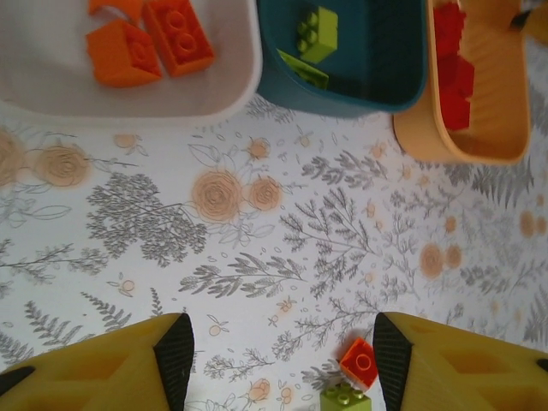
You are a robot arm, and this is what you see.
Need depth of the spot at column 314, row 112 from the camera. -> It's 11.6 inches away.
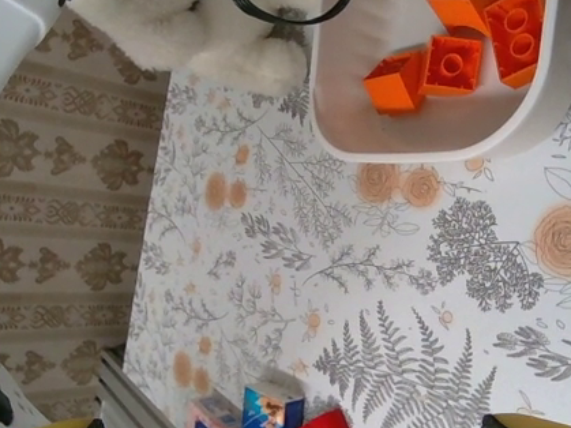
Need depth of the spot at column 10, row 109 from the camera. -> It's 24.3 inches away.
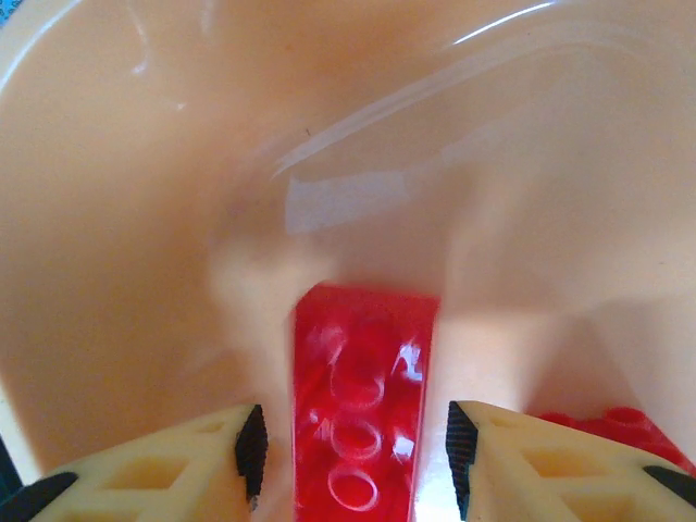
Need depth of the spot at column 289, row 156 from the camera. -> It's 4.3 inches away.
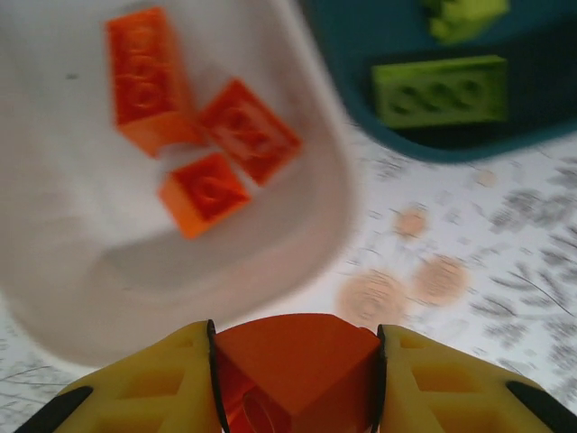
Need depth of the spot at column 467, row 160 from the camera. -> It's 5.2 inches away.
